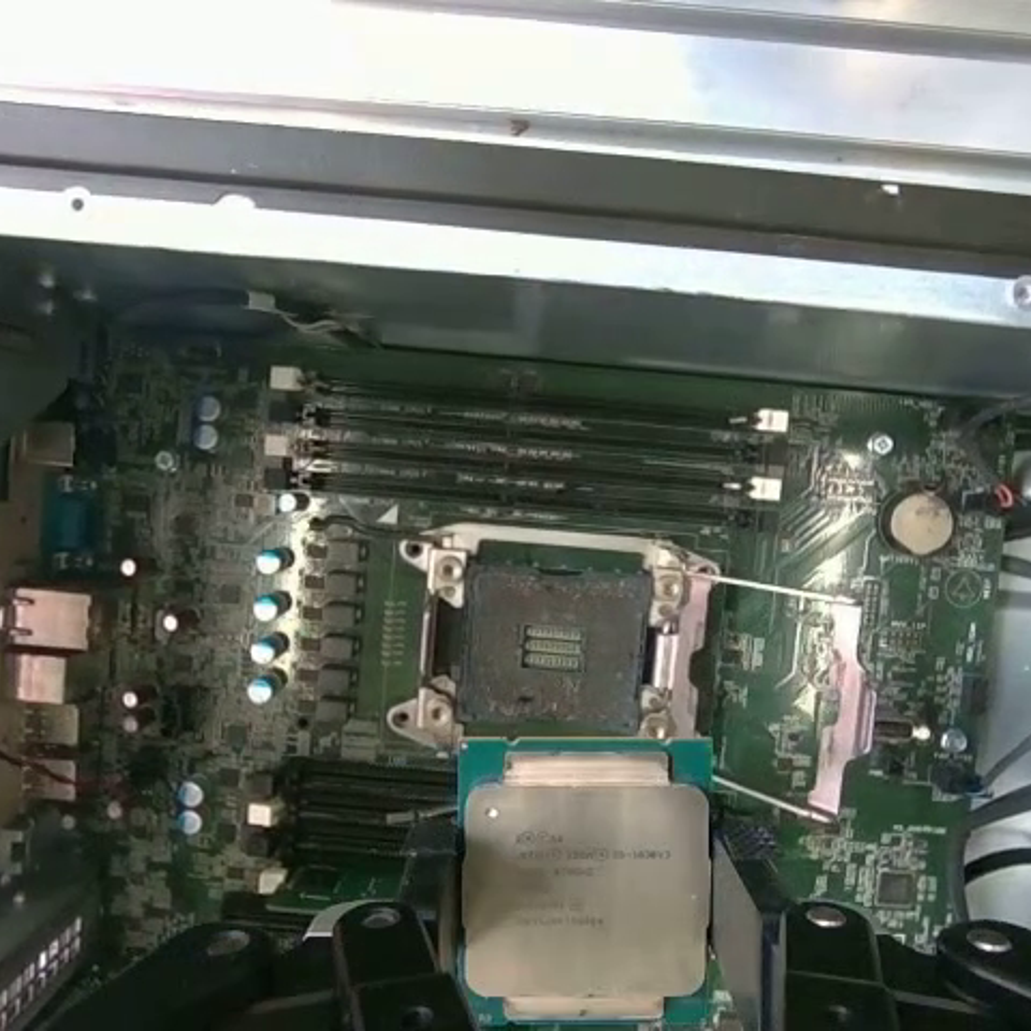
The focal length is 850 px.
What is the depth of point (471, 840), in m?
0.15
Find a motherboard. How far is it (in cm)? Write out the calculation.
Location: (361, 559)
Edge pixels: (91, 649), (986, 664)
Apparent size = √((986 - 91)² + (664 - 649)²) = 895 px
Physical size ≈ 28.9 cm
Distance = focal length · physical size / apparent size = 850 · 28.9 / 895 = 27.4 cm
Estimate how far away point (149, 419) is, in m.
0.28
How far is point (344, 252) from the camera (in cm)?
12.4
